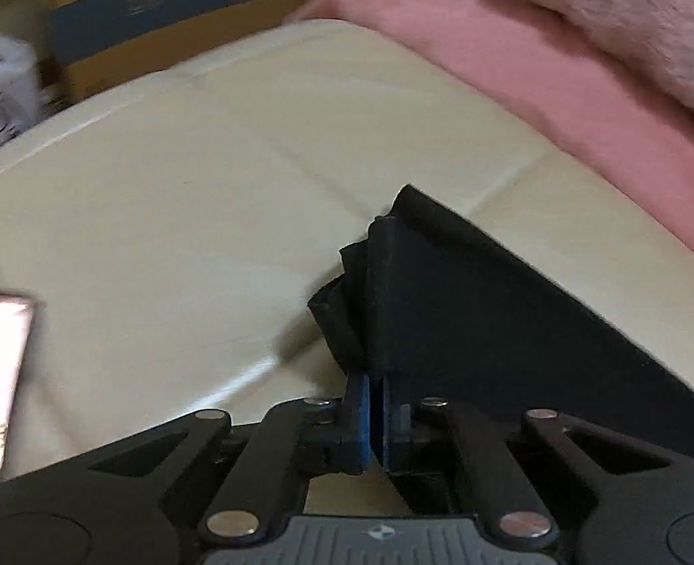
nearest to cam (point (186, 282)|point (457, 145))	point (186, 282)
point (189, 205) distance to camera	250 mm
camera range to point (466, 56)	365 mm
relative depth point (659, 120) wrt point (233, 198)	55 mm
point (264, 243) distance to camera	243 mm
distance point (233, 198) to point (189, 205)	24 mm
